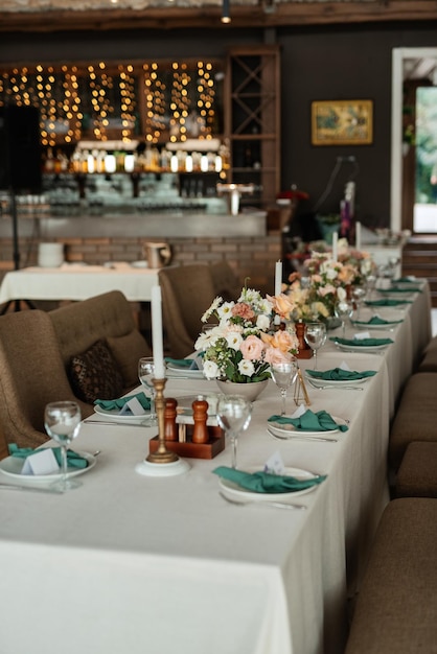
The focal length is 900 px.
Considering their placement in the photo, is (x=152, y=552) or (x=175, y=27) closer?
(x=152, y=552)

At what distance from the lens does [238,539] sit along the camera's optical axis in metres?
1.66

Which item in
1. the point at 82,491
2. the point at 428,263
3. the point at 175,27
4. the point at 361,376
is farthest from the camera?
the point at 428,263

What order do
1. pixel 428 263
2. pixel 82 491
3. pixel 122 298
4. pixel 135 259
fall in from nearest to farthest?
pixel 82 491 < pixel 122 298 < pixel 135 259 < pixel 428 263

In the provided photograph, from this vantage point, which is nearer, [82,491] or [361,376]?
[82,491]

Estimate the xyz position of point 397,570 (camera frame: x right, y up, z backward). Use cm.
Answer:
(43, -58, -214)

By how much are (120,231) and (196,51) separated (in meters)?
3.79

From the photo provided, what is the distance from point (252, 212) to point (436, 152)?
837 cm

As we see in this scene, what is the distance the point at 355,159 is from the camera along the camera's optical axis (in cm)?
1038

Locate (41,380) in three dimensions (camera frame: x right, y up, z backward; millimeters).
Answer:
(-625, -190, -3158)

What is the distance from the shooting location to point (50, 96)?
421 inches

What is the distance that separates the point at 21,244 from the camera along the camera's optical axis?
777 centimetres

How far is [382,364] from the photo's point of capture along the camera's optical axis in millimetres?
3426

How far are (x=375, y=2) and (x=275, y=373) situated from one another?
8.15 meters

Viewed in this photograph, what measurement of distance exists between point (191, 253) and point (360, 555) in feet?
16.1

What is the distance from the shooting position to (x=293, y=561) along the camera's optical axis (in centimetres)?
165

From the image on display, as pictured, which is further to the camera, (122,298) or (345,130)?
(345,130)

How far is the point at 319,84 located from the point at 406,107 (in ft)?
5.23

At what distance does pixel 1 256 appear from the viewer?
7.88m

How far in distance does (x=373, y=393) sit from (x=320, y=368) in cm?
34

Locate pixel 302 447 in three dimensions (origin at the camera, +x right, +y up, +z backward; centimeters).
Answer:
(21, -31, -226)

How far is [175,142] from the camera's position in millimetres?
10391

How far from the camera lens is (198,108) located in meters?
10.5
